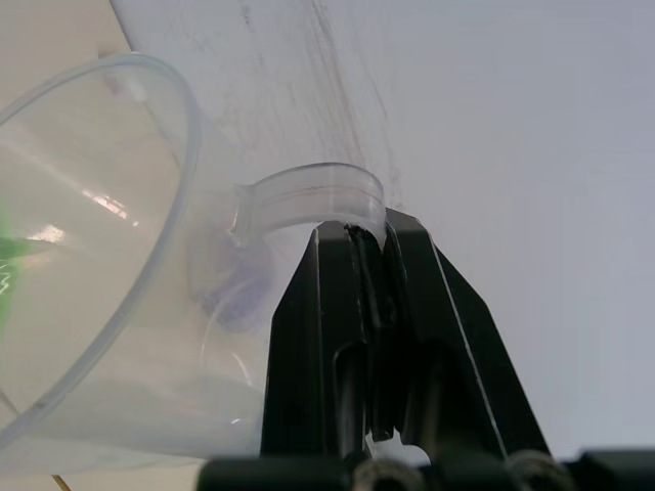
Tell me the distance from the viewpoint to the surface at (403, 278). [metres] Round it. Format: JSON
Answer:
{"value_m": 0.07}
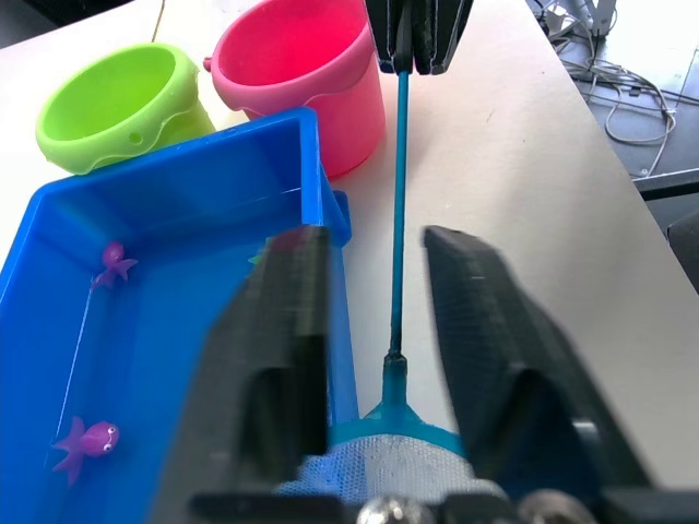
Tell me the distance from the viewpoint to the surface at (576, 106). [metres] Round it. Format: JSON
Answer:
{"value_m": 0.29}
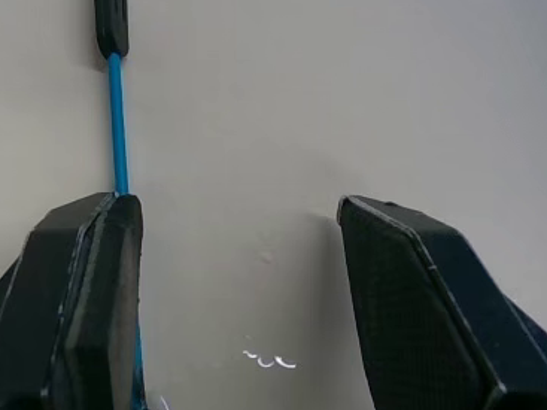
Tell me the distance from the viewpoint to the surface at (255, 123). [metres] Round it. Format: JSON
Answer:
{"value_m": 0.11}
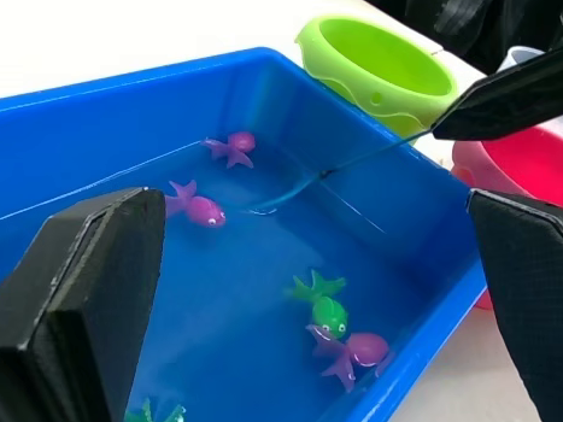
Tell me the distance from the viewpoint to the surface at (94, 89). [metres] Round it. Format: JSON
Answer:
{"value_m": 0.22}
